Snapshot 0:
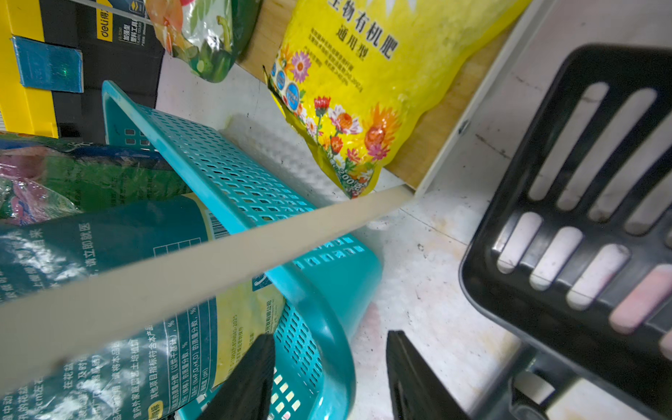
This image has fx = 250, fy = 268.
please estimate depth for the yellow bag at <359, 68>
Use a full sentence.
The distance from the camera to the yellow bag at <359, 68> is 117 mm.
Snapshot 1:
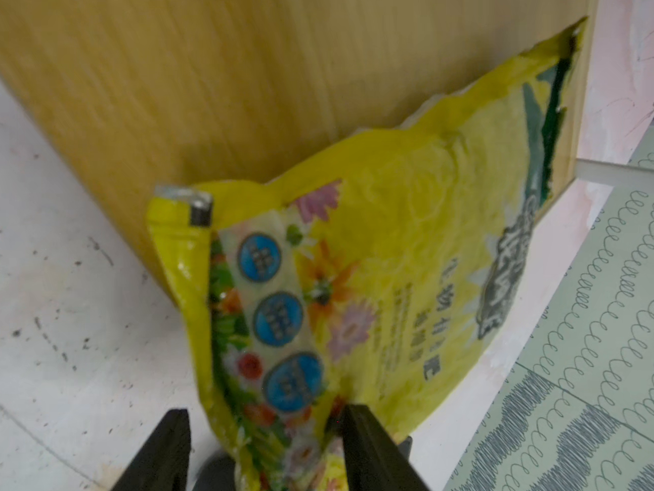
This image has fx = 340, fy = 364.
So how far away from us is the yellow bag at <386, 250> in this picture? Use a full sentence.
In this image, the depth of the yellow bag at <386, 250> is roughly 77 mm.
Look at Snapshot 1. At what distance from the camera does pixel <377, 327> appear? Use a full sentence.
Along the camera's viewing axis, pixel <377, 327> is 86 mm out.
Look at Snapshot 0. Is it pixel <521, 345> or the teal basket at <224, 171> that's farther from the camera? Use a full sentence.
Of the two, pixel <521, 345> and the teal basket at <224, 171>, the farther is the teal basket at <224, 171>.
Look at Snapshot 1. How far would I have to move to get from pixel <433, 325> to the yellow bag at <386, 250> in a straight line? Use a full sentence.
Measured in 3D, the distance from pixel <433, 325> to the yellow bag at <386, 250> is 38 mm.
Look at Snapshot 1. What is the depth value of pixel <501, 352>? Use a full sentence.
Relative to the camera, pixel <501, 352> sits at a depth of 360 mm.
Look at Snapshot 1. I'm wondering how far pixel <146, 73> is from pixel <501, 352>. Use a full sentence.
In the real scene, pixel <501, 352> and pixel <146, 73> are separated by 373 mm, point to point.
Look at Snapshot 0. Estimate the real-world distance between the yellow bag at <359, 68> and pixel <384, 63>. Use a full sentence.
Going straight from the yellow bag at <359, 68> to pixel <384, 63> covers 13 mm.
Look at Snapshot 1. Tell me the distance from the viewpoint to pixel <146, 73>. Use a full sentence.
From the lens, pixel <146, 73> is about 78 mm away.
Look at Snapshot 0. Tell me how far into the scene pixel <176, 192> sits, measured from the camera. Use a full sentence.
The photo places pixel <176, 192> at a depth of 259 mm.
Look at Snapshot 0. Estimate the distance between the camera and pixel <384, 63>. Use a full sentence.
As far as I can tell, pixel <384, 63> is 109 mm from the camera.
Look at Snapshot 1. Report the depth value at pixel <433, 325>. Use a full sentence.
From the lens, pixel <433, 325> is about 104 mm away.
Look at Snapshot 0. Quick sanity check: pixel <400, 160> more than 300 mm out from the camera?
no
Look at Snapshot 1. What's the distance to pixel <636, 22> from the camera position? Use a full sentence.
Seen from the camera, pixel <636, 22> lies at a depth of 306 mm.
